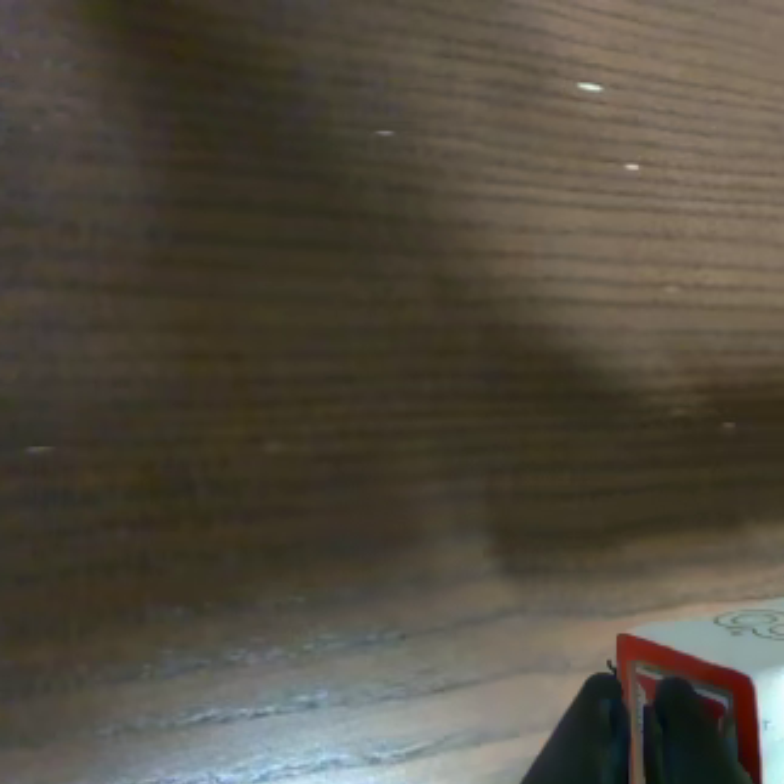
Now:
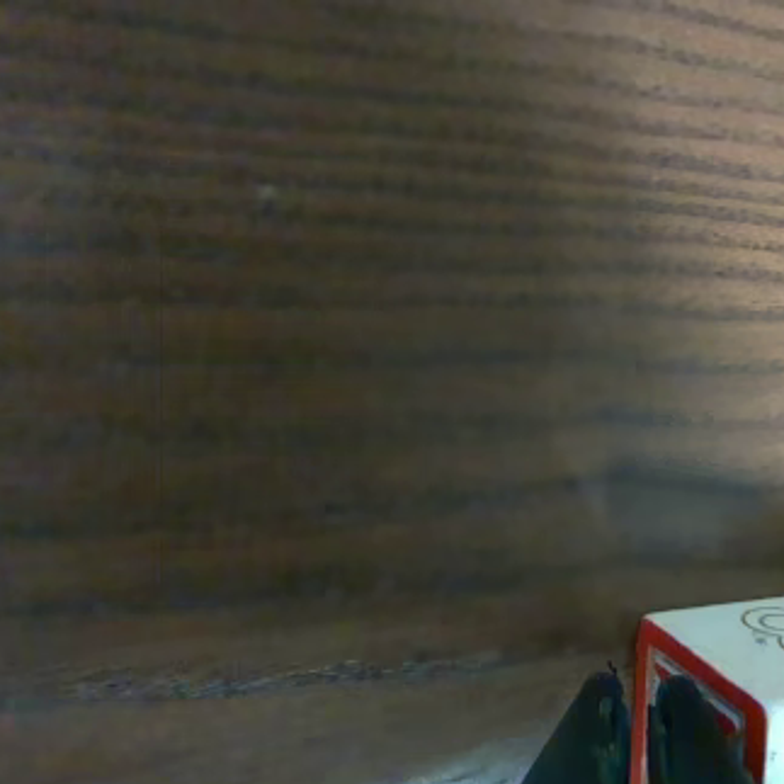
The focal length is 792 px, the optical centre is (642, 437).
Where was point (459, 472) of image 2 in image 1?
[403, 615]
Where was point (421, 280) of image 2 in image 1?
[373, 490]
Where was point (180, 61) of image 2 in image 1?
[221, 374]
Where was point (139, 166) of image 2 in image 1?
[195, 438]
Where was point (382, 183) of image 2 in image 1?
[346, 431]
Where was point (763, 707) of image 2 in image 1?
moved
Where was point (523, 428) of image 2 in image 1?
[446, 582]
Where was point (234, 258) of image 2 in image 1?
[252, 488]
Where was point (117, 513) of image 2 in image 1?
[177, 659]
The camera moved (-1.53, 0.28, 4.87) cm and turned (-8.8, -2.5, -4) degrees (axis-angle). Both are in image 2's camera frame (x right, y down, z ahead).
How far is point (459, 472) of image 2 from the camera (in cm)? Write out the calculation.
Match in image 1: (403, 615)
Lens distortion: small
With the camera's turn undone = (403, 615) rotated by (8.8, 2.5, 4) degrees = (437, 474)
Disparity in x = 437 - 459 = -22 px
Pixels from centre = 437 - 642 = -205 px
Depth = (focal length · move right - pixels from centre · move ahead) / disparity = (792 · (-1.53) - (-205) · 4.87) / (-22) = (-1211.76 - (-998.35)) / (-22) = -213.41 / (-22) = 9.7 cm
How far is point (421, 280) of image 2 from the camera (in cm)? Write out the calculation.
Match in image 1: (373, 490)
Lens distortion: small
With the camera's turn undone = (373, 490) rotated by (8.8, 2.5, 4) degrees = (411, 351)
Disparity in y = 351 - 280 = 71 px
Pixels from centre = 351 - 437 = -86 px
Depth = (focal length · move down - pixels from centre · move ahead) / disparity = (792 · 0.28 - (-86) · 4.87) / 71 = (221.76 - (-418.82)) / 71 = 640.58 / 71 = 9.0 cm
